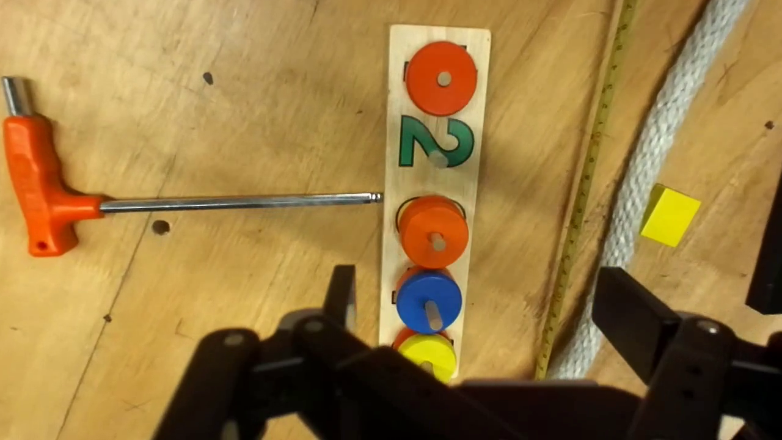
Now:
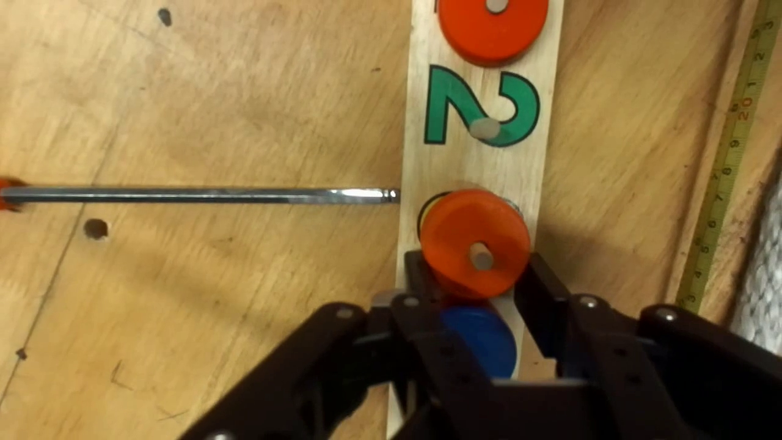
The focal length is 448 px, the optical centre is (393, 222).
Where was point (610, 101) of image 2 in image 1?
[517, 129]
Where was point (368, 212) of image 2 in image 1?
[356, 209]
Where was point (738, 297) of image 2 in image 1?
[600, 254]
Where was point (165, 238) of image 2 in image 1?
[212, 232]
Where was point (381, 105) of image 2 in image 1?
[363, 136]
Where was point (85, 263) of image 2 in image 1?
[153, 252]
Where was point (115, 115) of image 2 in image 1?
[173, 147]
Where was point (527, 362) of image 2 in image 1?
[468, 304]
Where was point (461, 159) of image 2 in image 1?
[424, 175]
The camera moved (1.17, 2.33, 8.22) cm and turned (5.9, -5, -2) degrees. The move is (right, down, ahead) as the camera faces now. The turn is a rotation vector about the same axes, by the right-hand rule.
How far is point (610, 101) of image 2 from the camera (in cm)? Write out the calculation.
Match in image 1: (517, 129)
Lens distortion: small
Corrected for the turn = (517, 129) rotated by (-5.9, 5, 2) degrees = (560, 179)
Parallax in y = 179 − 101 = 78 px
Pixels from centre = 179 − 222 = -43 px
Depth = (focal length × move down − pixels from centre × move ahead) ÷ parallax = (448 × 2.33 − (-43) × 8.22) ÷ 78 = (1043.84 − (-353.46)) ÷ 78 = 1397.3 ÷ 78 = 17.9 cm
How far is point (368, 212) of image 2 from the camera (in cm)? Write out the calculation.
Match in image 1: (356, 209)
Lens distortion: small
Corrected for the turn = (356, 209) rotated by (-5.9, 5, 2) degrees = (395, 255)
Parallax in y = 255 − 212 = 43 px
Pixels from centre = 255 − 222 = 33 px
Depth = (focal length × move down − pixels from centre × move ahead) ÷ parallax = (448 × 2.33 − 33 × 8.22) ÷ 43 = (1043.84 − 271.26) ÷ 43 = 772.58 ÷ 43 = 18.0 cm
